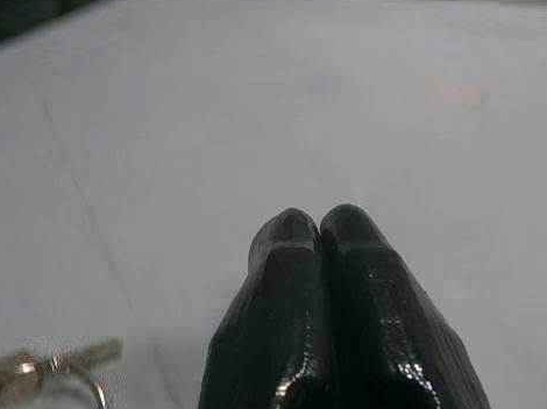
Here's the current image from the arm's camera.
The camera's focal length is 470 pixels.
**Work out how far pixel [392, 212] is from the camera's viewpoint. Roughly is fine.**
Looks like 212 mm.

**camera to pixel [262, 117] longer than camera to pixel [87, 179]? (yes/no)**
Yes.

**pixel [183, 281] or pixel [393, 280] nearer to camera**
Pixel [393, 280], it seems.

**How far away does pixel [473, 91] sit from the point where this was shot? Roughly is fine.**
Its depth is about 353 mm.

